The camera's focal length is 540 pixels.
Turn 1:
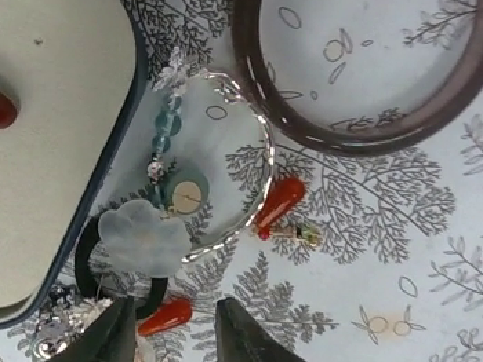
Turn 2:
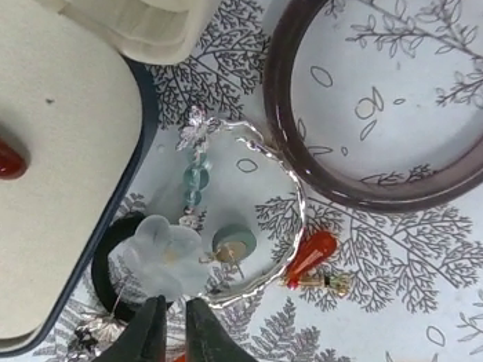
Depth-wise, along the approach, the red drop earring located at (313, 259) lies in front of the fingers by 3 centimeters.
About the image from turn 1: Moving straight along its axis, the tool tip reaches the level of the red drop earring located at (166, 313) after 2 centimeters.
